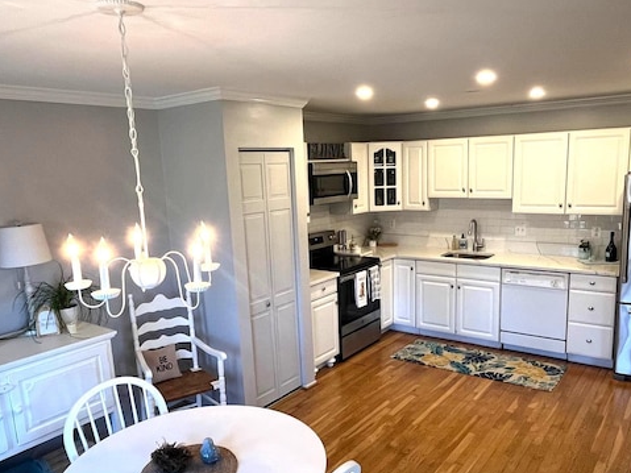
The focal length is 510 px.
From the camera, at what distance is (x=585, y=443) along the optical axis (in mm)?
3283

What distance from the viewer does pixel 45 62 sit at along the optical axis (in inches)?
97.0

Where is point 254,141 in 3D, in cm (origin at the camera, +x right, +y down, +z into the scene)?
(-44, -68, 371)

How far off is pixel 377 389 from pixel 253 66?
280cm

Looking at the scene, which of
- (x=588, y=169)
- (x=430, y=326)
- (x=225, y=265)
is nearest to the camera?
(x=225, y=265)

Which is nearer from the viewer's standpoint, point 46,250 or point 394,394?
point 46,250

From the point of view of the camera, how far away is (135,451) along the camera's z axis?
6.89ft

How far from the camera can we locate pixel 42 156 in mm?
3299

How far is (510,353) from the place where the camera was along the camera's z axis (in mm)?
4859

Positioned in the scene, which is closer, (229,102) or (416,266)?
(229,102)

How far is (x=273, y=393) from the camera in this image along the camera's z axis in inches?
159

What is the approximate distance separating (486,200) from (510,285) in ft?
3.43

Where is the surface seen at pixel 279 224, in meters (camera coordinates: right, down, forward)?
(-0.28, -0.09, 4.03)

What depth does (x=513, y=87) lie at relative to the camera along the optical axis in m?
3.74

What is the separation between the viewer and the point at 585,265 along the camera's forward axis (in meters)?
4.53

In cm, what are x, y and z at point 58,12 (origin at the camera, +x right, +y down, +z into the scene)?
(-83, -72, 170)

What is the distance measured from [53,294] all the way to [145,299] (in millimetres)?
706

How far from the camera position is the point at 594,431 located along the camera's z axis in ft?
11.2

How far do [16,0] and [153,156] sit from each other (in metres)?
2.32

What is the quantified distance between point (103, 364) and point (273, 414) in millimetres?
1362

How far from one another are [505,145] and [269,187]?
2.46 metres

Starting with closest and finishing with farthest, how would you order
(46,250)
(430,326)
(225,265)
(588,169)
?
(46,250)
(225,265)
(588,169)
(430,326)
